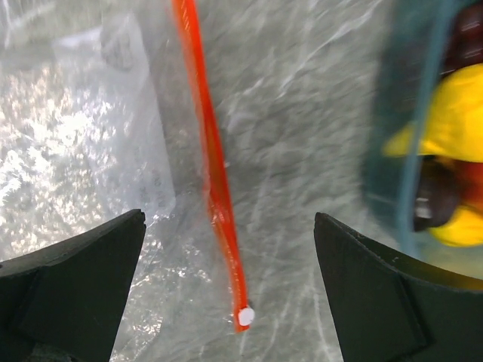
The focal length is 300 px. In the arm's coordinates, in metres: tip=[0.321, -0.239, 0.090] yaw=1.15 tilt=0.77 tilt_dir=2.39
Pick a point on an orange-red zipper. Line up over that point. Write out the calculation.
Orange-red zipper: pixel (220, 209)
Spot straight below the gripper: (201, 189)
Error right in the picture ≈ 0.015 m
Error up in the picture ≈ -0.016 m
Picture right, in the arm's axes = (cos(yaw), sin(yaw)) = (cos(1.15), sin(1.15)) = (0.408, 0.913)
Picture up, in the arm's axes = (-sin(yaw), cos(yaw)) = (-0.913, 0.408)
Move = error right × picture right + error up × picture up = 0.015 × (0.408, 0.913) + (-0.016) × (-0.913, 0.408) = (0.021, 0.007) m
Goal = tip + move = (0.321, -0.239) + (0.021, 0.007) = (0.342, -0.232) m
Length of the move = √(0.021² + 0.007²) = 0.022 m
Lined up to begin with (within 0.02 m)? 0.022 ≥ 0.02, so no
